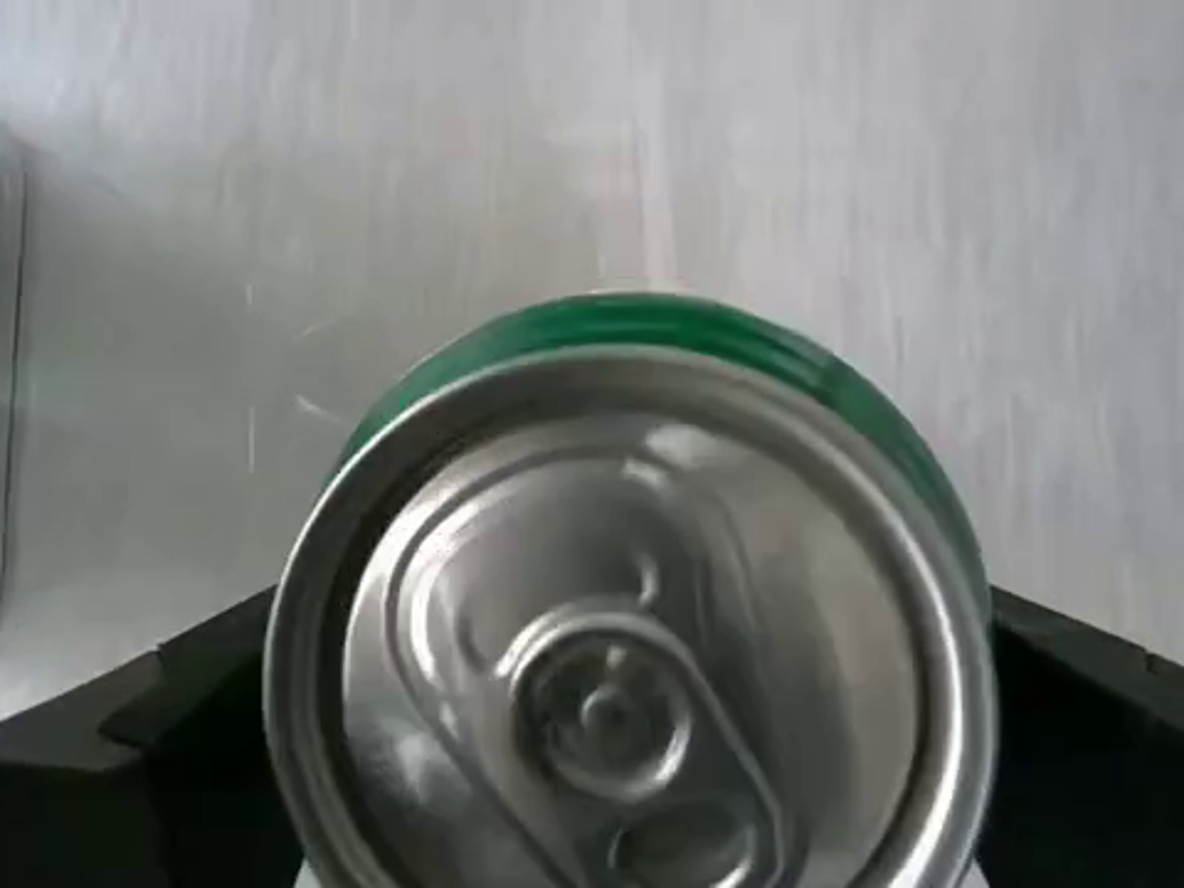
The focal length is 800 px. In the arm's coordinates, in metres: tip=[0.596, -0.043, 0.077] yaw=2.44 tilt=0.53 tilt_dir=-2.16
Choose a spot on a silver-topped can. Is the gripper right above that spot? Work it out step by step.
Silver-topped can: at (632, 682)
Where the gripper would land: (636, 590)
Offset right in the image: about -0.001 m
Offset up in the image: about -0.009 m
Image right, in the arm's axes = (cos(yaw), sin(yaw)) = (cos(2.44), sin(2.44)) = (-0.764, 0.645)
Image up, in the arm's axes = (-sin(yaw), cos(yaw)) = (-0.645, -0.764)
Move = offset right * image right + offset up * image up = -0.001 * (-0.764, 0.645) + (-0.009) * (-0.645, -0.764) = (0.007, 0.006) m
Goal = tip + move = (0.596, -0.043) + (0.007, 0.006) = (0.603, -0.037) m
Distance to move = sqrt(0.007^2 + 0.006^2) = 0.009 m
Lined up (within 0.02 m)? 0.009 < 0.02, so yes
